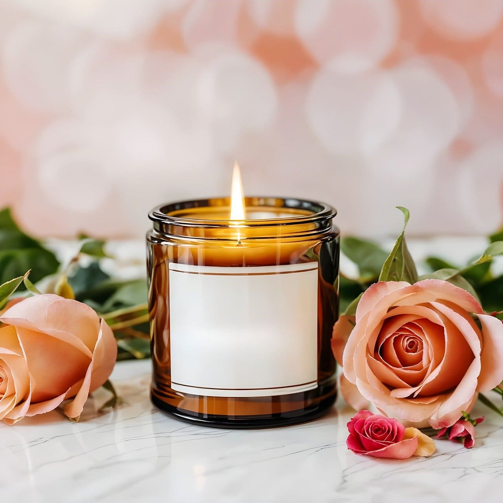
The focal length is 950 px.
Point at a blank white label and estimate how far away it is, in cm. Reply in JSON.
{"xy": [243, 329], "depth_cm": 38.2}
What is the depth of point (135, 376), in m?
0.470
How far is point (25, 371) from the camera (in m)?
0.394
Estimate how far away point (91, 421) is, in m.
0.407
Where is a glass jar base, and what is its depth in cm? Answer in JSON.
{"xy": [248, 419], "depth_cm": 39.0}
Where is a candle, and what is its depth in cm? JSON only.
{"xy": [243, 309], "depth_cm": 38.0}
